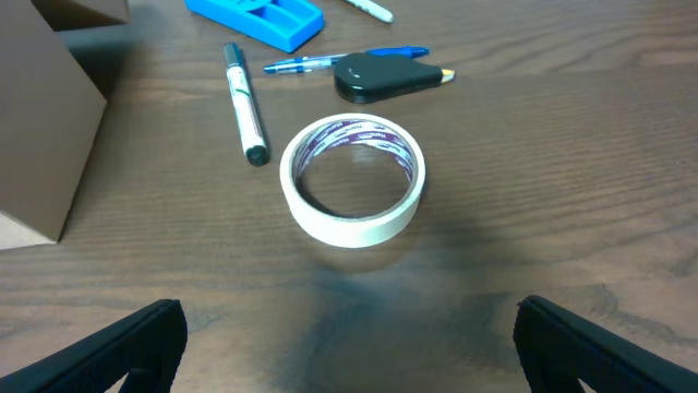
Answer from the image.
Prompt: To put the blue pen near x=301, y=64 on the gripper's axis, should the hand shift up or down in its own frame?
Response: Up

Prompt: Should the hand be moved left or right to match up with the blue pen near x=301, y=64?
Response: Left

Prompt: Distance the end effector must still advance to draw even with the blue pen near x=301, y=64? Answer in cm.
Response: 25.0 centimeters

